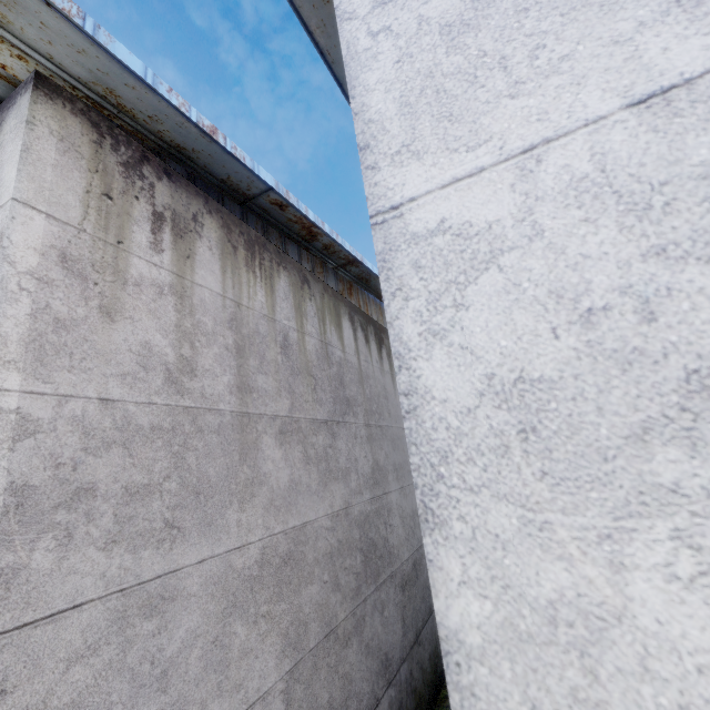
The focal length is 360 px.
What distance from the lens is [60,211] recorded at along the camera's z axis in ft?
9.20

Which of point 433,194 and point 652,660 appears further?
point 433,194

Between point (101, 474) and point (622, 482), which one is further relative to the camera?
point (101, 474)

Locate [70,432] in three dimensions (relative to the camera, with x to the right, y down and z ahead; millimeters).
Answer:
(-2007, 544, 2504)

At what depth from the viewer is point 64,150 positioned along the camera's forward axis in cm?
295

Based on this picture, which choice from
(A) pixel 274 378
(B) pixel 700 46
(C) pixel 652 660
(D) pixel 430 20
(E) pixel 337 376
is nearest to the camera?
(C) pixel 652 660

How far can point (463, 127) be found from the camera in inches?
40.4

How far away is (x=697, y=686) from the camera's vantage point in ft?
1.98

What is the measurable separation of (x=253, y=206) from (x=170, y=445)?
3.48 m

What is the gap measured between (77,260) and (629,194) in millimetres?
3506

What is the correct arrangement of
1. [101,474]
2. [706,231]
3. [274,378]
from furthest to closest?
[274,378] > [101,474] > [706,231]

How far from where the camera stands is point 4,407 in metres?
2.22

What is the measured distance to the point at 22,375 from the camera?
92.1 inches

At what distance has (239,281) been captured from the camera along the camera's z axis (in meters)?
4.57

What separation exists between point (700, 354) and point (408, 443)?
62cm

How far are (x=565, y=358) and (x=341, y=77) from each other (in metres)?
3.80

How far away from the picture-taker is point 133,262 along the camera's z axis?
10.7 feet

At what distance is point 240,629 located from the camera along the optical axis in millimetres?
3350

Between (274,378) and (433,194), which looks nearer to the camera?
(433,194)

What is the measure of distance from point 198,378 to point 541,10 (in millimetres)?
3580

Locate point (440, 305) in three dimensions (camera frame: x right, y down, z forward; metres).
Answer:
(0.23, -0.13, 0.94)

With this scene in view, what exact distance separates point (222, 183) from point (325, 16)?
224 cm

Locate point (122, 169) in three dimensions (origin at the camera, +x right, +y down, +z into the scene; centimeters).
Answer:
(-223, -179, 341)
